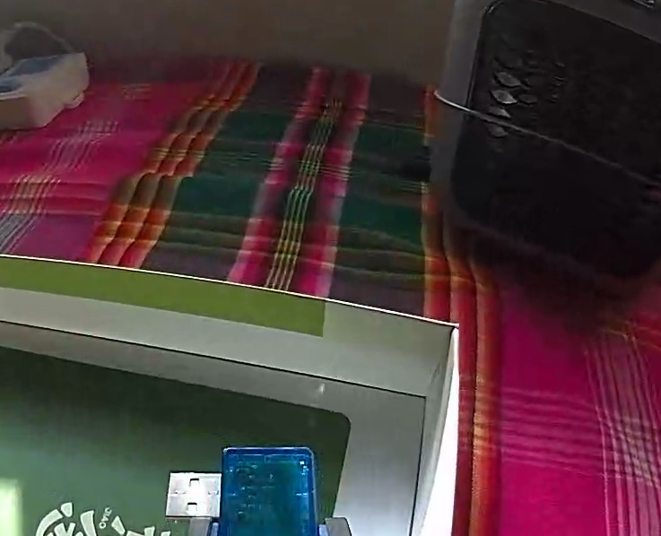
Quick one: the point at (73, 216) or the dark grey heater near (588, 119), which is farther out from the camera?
The point at (73, 216).
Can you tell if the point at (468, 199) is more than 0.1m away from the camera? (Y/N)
Y.
